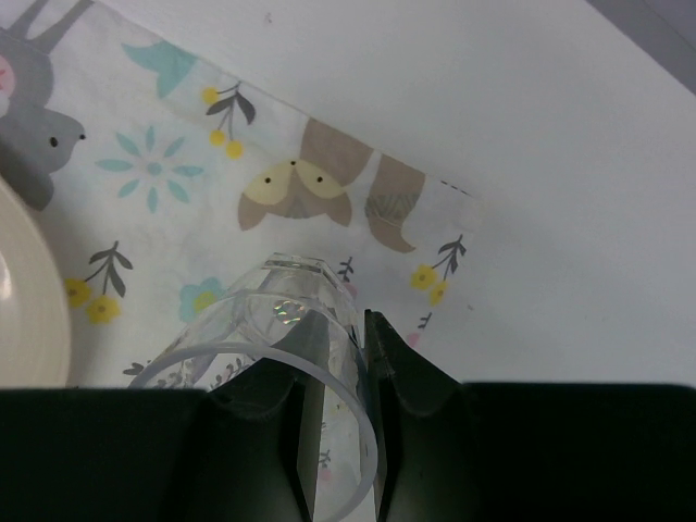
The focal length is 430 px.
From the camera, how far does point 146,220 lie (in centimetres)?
19.6

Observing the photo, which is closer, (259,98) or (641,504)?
(641,504)

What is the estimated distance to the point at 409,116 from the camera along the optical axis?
210mm

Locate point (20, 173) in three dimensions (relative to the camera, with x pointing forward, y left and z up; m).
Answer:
(0.181, 0.139, 0.037)

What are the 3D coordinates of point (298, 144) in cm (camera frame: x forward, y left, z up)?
(20.2, 2.1, 5.4)

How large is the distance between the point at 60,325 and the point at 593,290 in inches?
11.37

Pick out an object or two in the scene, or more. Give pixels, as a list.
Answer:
- clear glass (258,327)

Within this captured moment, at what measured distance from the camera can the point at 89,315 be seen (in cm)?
20.1

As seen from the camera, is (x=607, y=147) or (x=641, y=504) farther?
(x=607, y=147)

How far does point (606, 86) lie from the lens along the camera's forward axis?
8.96 inches

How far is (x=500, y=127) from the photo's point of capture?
0.221m

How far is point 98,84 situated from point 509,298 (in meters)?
0.232

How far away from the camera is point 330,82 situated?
7.82 inches

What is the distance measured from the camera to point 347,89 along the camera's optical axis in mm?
201

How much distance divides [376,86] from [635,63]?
0.478ft

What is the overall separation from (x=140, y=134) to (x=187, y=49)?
42 millimetres

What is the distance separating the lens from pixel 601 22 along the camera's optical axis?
0.719 ft

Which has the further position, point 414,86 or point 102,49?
point 414,86
